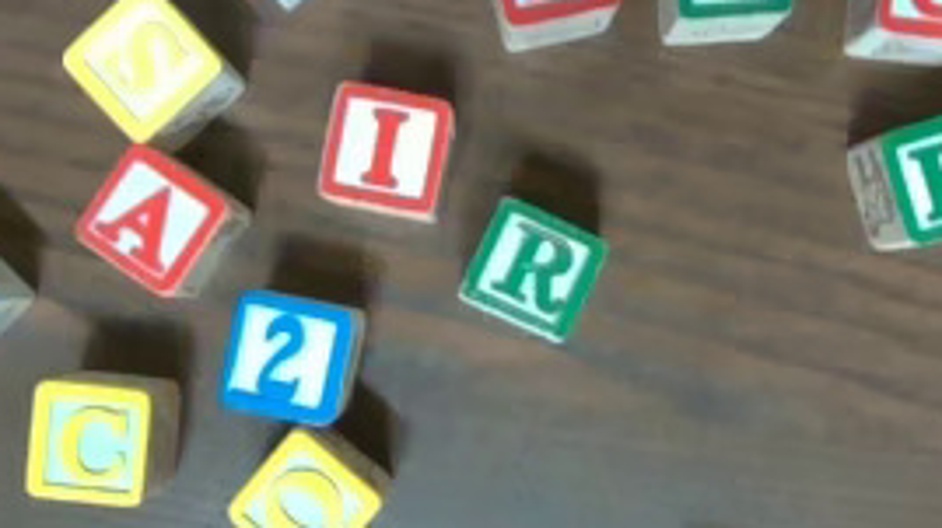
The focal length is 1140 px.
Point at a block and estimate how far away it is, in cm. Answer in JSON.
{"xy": [155, 218], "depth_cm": 28.6}
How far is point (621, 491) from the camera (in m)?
0.322
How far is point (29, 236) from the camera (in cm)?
31.6
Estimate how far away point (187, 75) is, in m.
0.287
